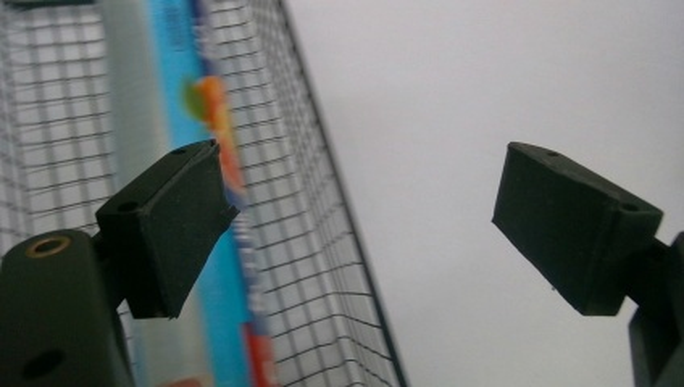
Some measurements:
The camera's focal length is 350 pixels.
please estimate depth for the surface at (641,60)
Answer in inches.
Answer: ~13.7 inches
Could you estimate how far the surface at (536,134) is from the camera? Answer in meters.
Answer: ~0.287 meters
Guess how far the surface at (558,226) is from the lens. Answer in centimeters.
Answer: ~8.1 centimeters
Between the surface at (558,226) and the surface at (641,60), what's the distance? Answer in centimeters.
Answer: ~39.0 centimeters
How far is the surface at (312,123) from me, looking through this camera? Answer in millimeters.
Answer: ~202 millimeters
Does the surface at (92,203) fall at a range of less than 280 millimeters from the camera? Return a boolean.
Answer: true
